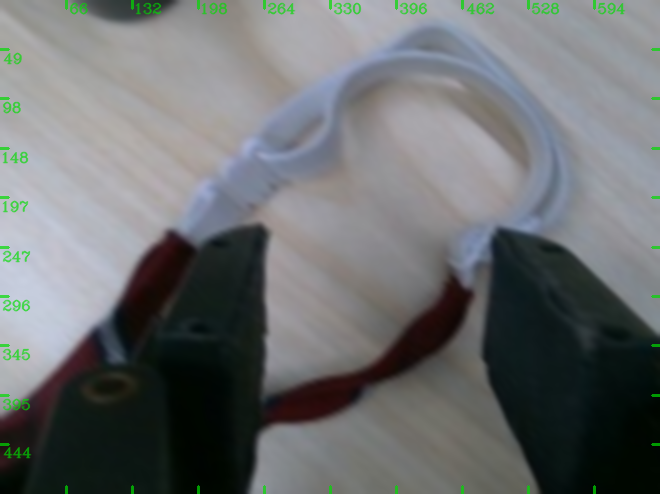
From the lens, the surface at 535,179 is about 5 in away.
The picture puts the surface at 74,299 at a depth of 6 in.
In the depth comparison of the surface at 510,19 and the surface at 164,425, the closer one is the surface at 164,425.
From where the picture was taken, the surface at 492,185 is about 6 in away.
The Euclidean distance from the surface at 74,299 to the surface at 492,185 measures 4 in.
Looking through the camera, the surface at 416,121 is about 6 in away.
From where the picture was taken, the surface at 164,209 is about 6 in away.
